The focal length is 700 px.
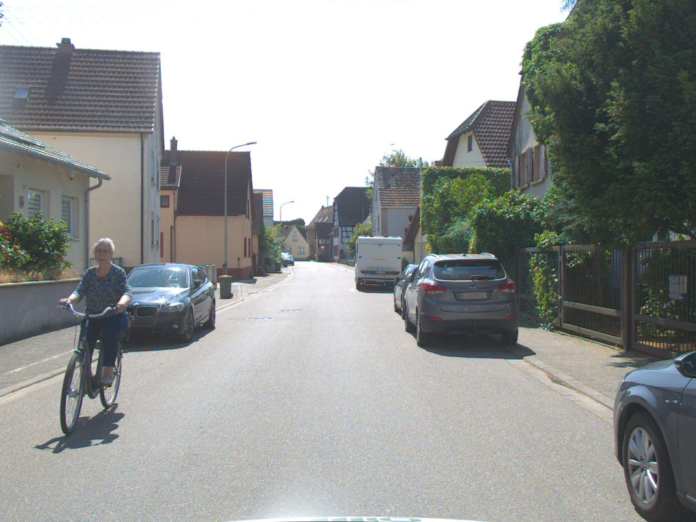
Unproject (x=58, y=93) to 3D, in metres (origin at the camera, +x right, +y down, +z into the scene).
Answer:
(-12.55, -6.93, 30.10)

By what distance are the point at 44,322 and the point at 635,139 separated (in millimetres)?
11926

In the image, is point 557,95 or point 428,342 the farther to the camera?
point 428,342

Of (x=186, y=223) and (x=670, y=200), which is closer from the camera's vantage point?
(x=670, y=200)

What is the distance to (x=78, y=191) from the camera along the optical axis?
22.9 meters

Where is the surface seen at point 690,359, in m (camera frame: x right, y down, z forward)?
(1.75, 0.48, 3.66)

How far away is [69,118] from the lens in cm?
2912

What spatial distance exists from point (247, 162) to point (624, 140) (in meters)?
43.7

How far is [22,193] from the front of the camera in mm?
18998

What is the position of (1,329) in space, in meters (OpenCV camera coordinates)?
(-6.38, 1.21, 12.79)

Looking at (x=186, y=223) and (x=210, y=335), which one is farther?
(x=186, y=223)

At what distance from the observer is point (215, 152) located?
51928 millimetres

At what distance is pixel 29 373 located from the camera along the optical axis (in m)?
10.2

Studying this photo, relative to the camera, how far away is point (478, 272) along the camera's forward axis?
12513mm

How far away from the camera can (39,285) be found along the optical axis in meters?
14.5

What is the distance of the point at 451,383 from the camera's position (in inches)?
353

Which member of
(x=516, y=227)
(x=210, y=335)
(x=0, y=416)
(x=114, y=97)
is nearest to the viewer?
(x=0, y=416)

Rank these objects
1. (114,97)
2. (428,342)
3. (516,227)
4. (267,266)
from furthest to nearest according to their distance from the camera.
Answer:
(267,266)
(114,97)
(516,227)
(428,342)

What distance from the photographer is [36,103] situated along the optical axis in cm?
2945

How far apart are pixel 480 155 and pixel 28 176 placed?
2507 centimetres

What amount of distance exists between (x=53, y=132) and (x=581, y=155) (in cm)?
2407

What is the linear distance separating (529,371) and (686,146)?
3545 millimetres

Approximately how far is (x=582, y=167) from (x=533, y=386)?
365cm
